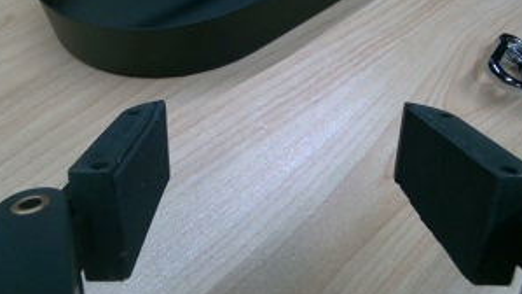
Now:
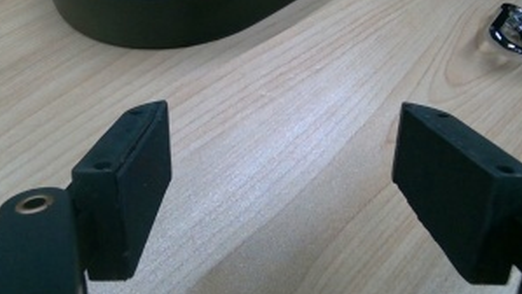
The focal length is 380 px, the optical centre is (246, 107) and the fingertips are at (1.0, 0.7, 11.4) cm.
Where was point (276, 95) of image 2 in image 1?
[274, 127]
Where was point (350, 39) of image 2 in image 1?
[348, 69]
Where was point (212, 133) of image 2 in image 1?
[209, 167]
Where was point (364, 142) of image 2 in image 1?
[361, 178]
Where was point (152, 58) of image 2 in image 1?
[150, 87]
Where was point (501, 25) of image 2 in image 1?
[500, 57]
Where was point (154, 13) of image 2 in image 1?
[152, 43]
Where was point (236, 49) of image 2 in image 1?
[234, 79]
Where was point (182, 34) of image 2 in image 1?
[180, 62]
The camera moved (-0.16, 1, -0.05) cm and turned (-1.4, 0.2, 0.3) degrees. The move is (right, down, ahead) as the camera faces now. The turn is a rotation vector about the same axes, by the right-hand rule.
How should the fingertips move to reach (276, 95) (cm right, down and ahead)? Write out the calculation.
Same point in image 1: (274, 127)
Lens distortion: small
With the camera's turn undone = (274, 127) rotated by (1.4, -0.2, -0.3) degrees = (273, 118)
Parallax in y = 118 - 95 = 23 px
Pixels from centre = 118 - 107 = 11 px
Depth = (focal length × move down - pixels from centre × move ahead) / parallax = (380 × 1 - 11 × (-0.05)) / 23 = (380 - (-0.55)) / 23 = 380.55 / 23 = 16.5 cm
Right of the camera = (x - centre x) × depth / focal length = (276 - 246) × 16.5 / 380 = 1.3 cm
Down from the camera = (y - centre y) × depth / focal length = (95 - 107) × 16.5 / 380 = -0.5 cm
Offset = (right, down, depth) - fingertips = (1.3, -0.5, 16.5) - (1.0, 0.7, 11.4) = (0.3, -1.2, 5.1) cm
Would the fingertips close on that exact spot? no
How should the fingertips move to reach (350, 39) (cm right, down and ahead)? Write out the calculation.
Same point in image 1: (348, 69)
Lens distortion: small
With the camera's turn undone = (348, 69) rotated by (1.4, -0.2, -0.3) degrees = (347, 59)
Parallax in y = 59 - 39 = 20 px
Pixels from centre = 59 - 107 = -48 px
Depth = (focal length × move down - pixels from centre × move ahead) / parallax = (380 × 1 - (-48) × (-0.05)) / 20 = (380 - 2.4) / 20 = 377.6 / 20 = 18.9 cm
Right of the camera = (x - centre x) × depth / focal length = (350 - 246) × 18.9 / 380 = 5.2 cm
Down from the camera = (y - centre y) × depth / focal length = (39 - 107) × 18.9 / 380 = -3.4 cm
Offset = (right, down, depth) - fingertips = (5.2, -3.4, 18.9) - (1.0, 0.7, 11.4) = (4.2, -4.1, 7.5) cm
Would the fingertips close on that exact spot? no
